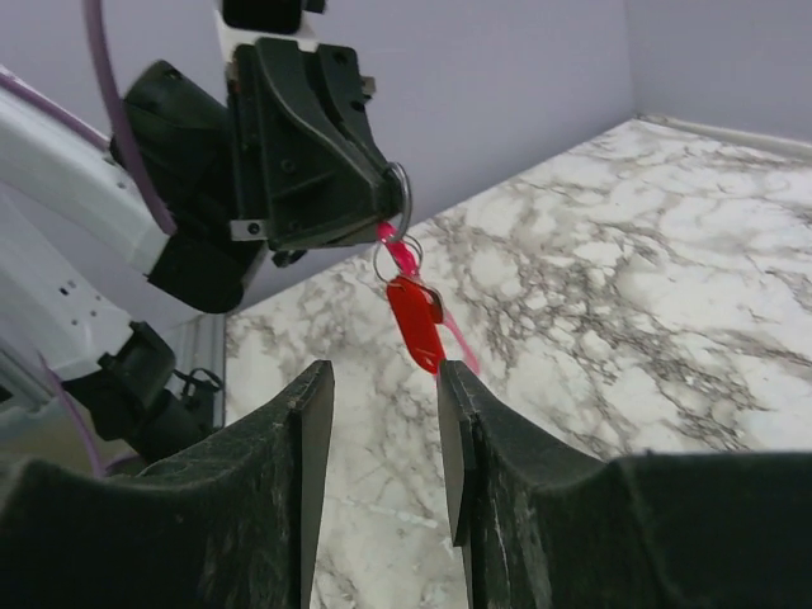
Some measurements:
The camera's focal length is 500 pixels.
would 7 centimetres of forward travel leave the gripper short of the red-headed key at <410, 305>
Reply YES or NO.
NO
